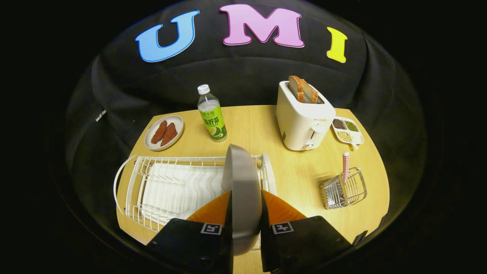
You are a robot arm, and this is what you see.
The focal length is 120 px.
**Question:** Can I get the width of the green-labelled bottle? Round it.
**Answer:** 6 cm

**Question:** depth of the green-labelled bottle
Round it.
**Answer:** 32 cm

**Question:** Tell me how far into the scene the wooden table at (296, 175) sits, measured from the camera. Round it.
**Answer:** 32 cm

**Question:** Looking at this photo, is the red-and-white checked handle or the white toaster farther from where the picture was taken?
**Answer:** The white toaster

